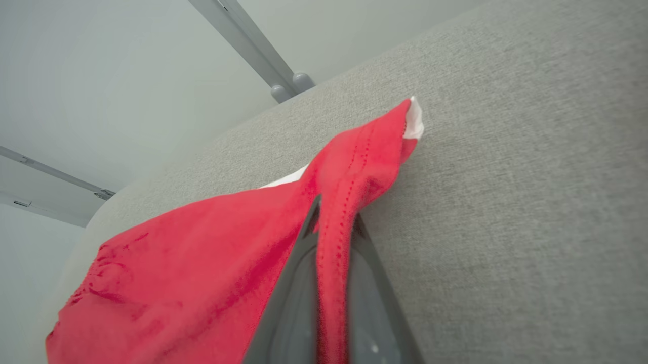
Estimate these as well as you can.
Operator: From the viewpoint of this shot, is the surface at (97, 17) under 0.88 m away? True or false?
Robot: true
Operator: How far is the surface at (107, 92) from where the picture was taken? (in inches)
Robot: Depth: 24.9 in.
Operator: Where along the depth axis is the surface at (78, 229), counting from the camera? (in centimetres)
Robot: Around 82.3 cm.
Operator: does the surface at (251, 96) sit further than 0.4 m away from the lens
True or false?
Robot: true
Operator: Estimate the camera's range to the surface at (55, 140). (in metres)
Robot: 0.803 m.
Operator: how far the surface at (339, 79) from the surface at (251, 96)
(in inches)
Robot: Somewhere around 17.4 in.
